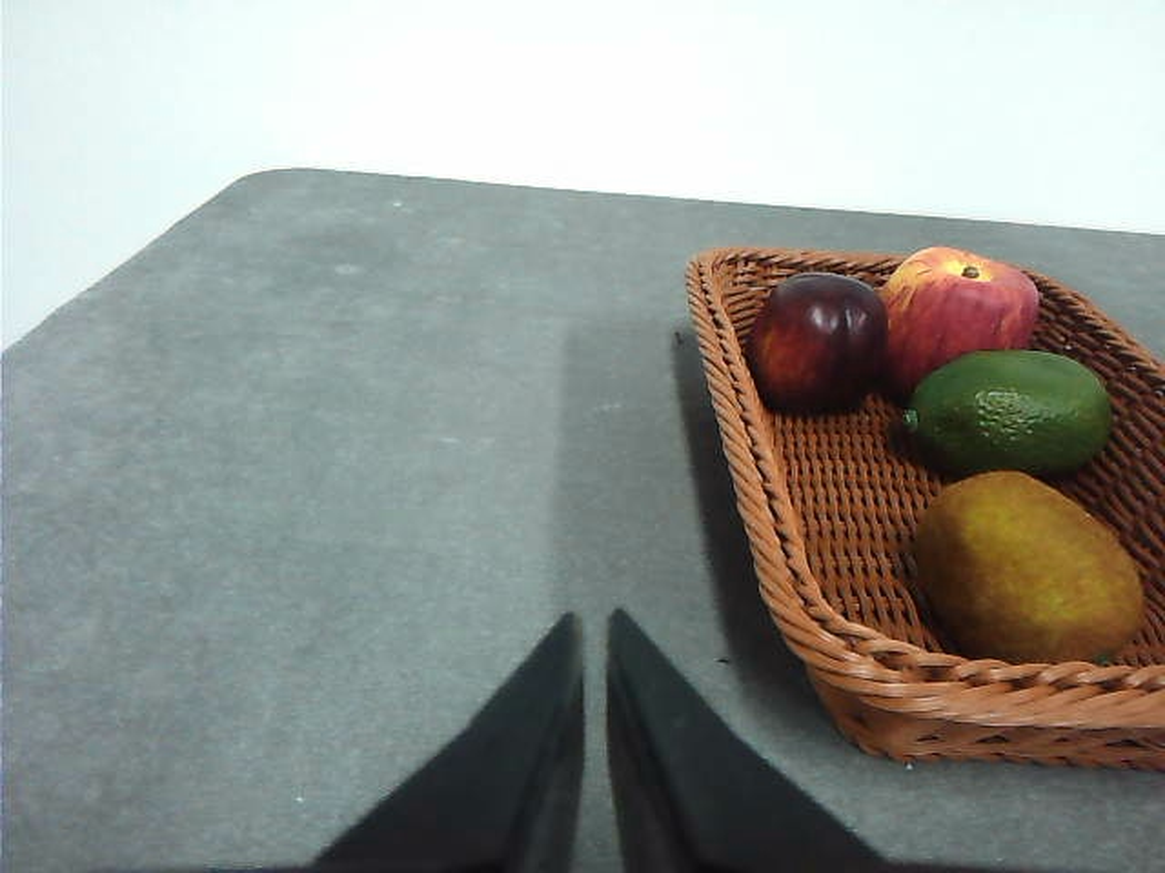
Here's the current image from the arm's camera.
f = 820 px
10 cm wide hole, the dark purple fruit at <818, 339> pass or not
Yep
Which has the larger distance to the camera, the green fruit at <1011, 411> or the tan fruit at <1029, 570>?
I'd go with the green fruit.
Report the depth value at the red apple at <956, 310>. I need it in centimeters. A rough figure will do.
Close to 37 cm.
